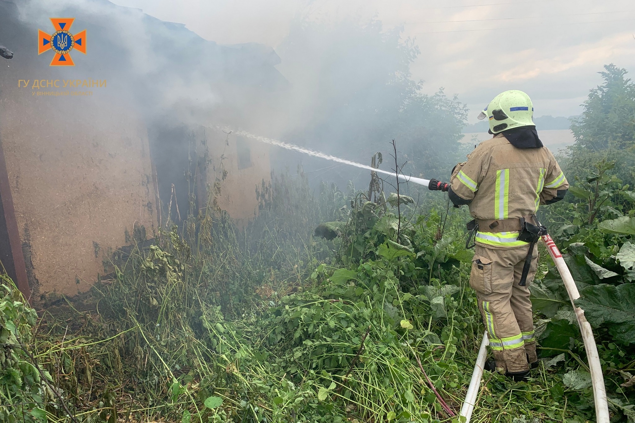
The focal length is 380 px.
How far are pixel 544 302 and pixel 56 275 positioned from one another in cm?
434

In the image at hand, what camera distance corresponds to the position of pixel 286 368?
2719mm

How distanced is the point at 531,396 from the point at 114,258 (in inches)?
162

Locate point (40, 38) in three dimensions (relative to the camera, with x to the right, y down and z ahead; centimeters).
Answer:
(-268, -167, 363)

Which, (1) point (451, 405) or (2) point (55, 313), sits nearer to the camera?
(1) point (451, 405)

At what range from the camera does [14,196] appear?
3.38m

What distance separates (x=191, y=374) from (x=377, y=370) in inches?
50.3

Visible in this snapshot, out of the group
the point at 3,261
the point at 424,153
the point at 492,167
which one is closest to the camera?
the point at 492,167

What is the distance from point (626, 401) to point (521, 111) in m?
1.91

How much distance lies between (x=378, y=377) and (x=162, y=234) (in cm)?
308

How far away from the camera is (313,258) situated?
463cm

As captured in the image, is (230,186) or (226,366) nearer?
(226,366)

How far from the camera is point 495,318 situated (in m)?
2.66

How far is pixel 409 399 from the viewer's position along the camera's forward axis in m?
2.10

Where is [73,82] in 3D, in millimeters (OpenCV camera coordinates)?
(-2575, -1358, 3953)

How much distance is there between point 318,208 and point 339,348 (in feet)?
11.2

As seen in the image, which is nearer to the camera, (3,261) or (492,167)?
(492,167)

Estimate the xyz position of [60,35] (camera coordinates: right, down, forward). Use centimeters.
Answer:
(-256, -176, 375)

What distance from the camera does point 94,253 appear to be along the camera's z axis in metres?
4.04

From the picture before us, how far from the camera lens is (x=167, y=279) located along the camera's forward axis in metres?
2.93

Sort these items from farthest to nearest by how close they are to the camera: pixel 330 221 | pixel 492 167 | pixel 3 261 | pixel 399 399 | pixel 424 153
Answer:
pixel 424 153 > pixel 330 221 > pixel 3 261 > pixel 492 167 > pixel 399 399

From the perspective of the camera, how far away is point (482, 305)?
2738mm

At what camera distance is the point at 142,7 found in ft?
16.2
